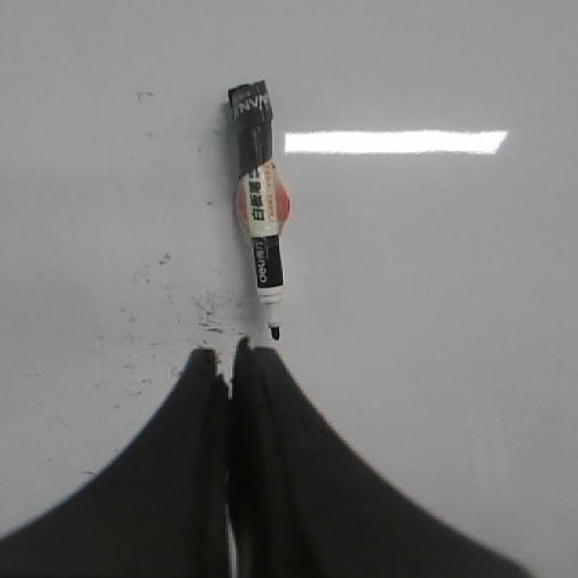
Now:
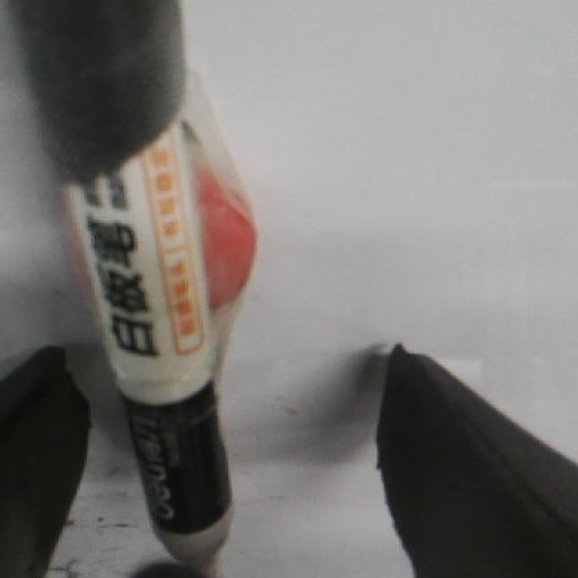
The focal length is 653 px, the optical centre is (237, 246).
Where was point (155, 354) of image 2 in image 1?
[264, 219]
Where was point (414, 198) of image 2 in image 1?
[337, 194]
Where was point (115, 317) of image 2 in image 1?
[253, 209]
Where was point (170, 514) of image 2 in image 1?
[265, 280]
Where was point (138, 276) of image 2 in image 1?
[260, 196]
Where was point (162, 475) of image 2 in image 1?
[263, 264]
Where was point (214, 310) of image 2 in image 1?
[278, 215]
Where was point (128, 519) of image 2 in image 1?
[244, 331]
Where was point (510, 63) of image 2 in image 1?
[358, 154]
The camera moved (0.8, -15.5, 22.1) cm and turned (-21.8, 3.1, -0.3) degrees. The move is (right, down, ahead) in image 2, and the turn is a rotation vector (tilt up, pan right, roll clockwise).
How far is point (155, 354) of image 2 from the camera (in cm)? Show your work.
Match in image 1: (264, 219)
Lens distortion: small
Corrected for the turn = (264, 219) rotated by (21.8, -3.1, 0.3) degrees = (230, -47)
Shift in y = -47 − 354 = -401 px
Pixels from centre = -47 − 246 = -293 px
Depth = (focal length × move down − pixels from centre × move ahead) / shift = (653 × (-15.5) − (-293) × 22.1) / (-401) = (-10121.5 − (-6475.3)) / (-401) = -3646.2 / (-401) = 9.1 cm
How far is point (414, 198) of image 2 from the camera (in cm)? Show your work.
Match in image 1: (337, 194)
Lens distortion: small
Corrected for the turn = (337, 194) rotated by (21.8, -3.1, 0.3) degrees = (311, -76)
Shift in y = -76 − 198 = -274 px
Pixels from centre = -76 − 246 = -322 px
Depth = (focal length × move down − pixels from centre × move ahead) / shift = (653 × (-15.5) − (-322) × 22.1) / (-274) = (-10121.5 − (-7116.2)) / (-274) = -3005.3 / (-274) = 11.0 cm
